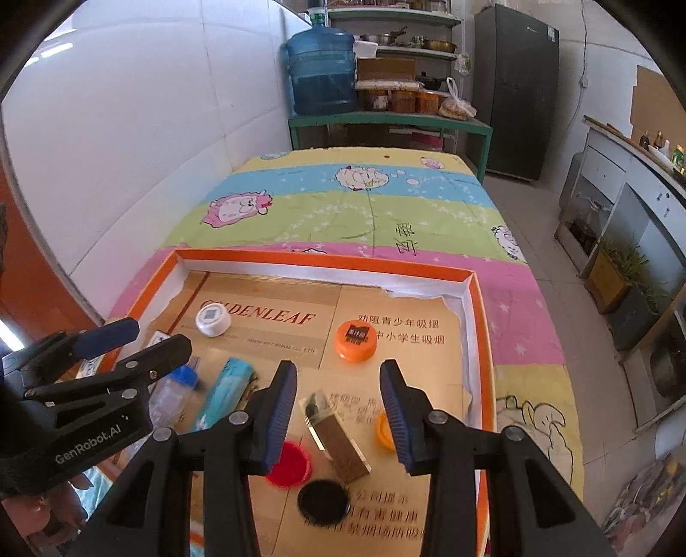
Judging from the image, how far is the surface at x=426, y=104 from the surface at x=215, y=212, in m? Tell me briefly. My estimate is 0.951 m.
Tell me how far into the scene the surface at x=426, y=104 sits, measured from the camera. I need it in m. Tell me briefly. It's 0.799 m away.
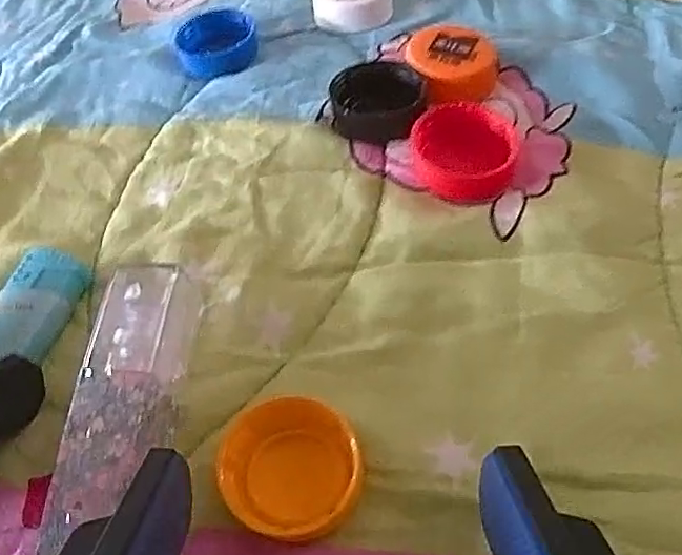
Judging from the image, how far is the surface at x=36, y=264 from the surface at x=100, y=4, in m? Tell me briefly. My estimate is 0.163 m.
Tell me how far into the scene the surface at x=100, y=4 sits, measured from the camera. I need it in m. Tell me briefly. It's 0.270 m away.
